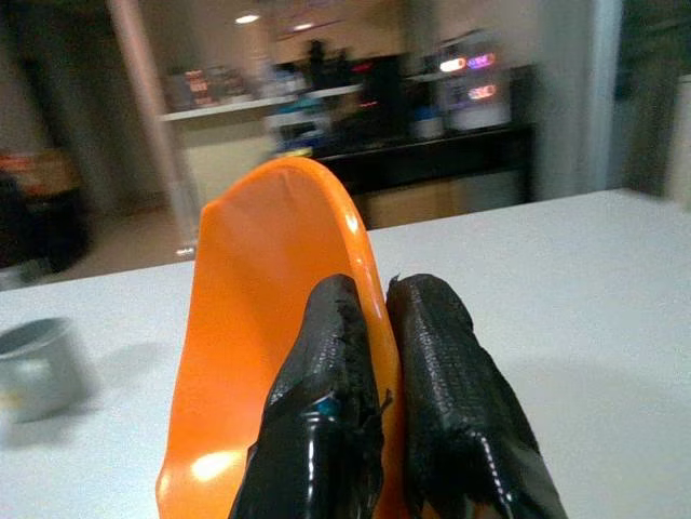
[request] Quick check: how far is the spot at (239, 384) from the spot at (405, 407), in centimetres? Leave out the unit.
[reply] 15.5
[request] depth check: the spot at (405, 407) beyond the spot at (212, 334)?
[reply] No.
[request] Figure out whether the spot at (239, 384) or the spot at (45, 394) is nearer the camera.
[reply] spot at (239, 384)
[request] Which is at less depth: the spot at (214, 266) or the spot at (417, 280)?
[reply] spot at (417, 280)
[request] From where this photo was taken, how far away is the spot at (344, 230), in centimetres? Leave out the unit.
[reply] 9.6
